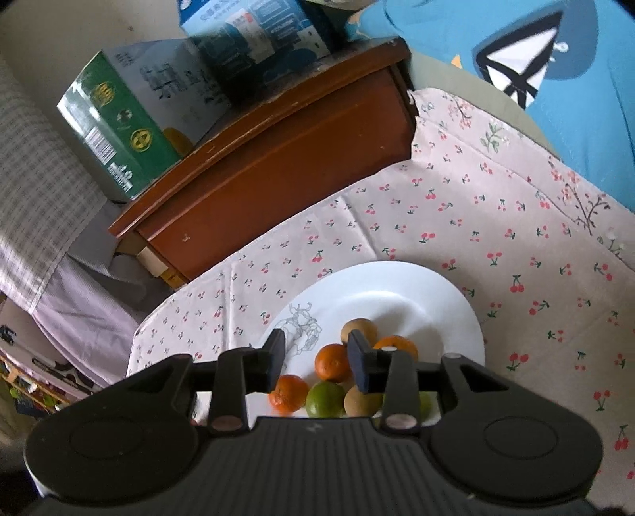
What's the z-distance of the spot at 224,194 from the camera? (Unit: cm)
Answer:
38.0 cm.
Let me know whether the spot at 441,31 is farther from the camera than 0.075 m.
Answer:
Yes.
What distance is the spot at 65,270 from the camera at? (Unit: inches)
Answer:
18.2 in.
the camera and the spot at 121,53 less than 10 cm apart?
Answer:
No.
